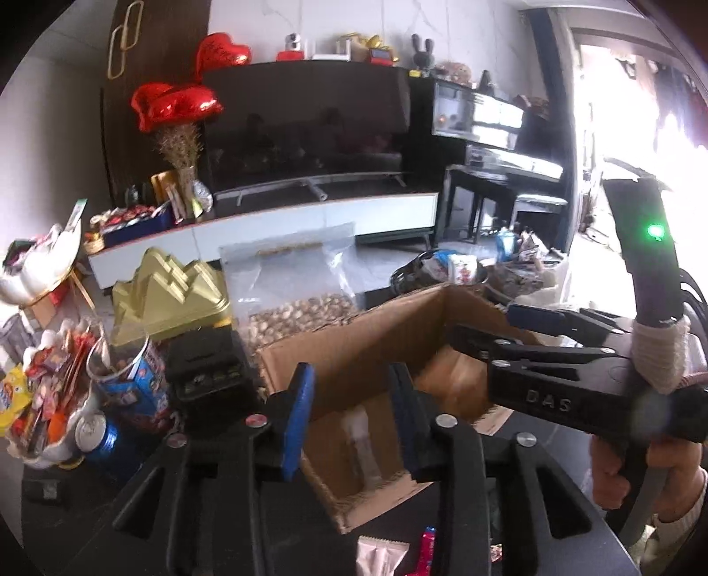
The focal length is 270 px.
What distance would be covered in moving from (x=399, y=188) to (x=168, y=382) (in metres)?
1.492

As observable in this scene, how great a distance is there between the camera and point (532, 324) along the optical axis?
0.177 m

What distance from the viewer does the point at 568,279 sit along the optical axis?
358 mm

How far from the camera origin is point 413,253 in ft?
5.271

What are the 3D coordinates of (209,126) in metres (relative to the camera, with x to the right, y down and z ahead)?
(-0.735, -0.903, 1.057)

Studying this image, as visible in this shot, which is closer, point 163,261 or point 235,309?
point 163,261

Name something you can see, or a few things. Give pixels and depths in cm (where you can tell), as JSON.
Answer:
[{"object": "gold tin", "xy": [173, 293], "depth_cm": 31.7}, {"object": "blue can", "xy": [100, 437]}, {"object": "pale packet", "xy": [367, 443], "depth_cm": 27.1}, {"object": "open cardboard box", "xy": [354, 350], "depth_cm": 26.8}]

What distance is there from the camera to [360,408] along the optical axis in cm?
30.8

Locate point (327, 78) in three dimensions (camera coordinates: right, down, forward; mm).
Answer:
(-127, -1202, 1100)

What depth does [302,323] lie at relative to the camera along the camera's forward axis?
439mm

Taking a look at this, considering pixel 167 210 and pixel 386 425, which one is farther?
pixel 167 210

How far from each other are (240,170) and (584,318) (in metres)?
1.544

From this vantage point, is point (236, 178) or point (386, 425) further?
point (236, 178)

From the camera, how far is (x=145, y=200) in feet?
3.685

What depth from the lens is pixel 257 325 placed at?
42.8 centimetres

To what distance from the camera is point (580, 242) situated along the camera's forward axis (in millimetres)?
2158

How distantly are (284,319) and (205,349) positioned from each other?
0.516 feet

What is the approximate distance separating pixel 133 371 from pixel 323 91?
153.4 centimetres
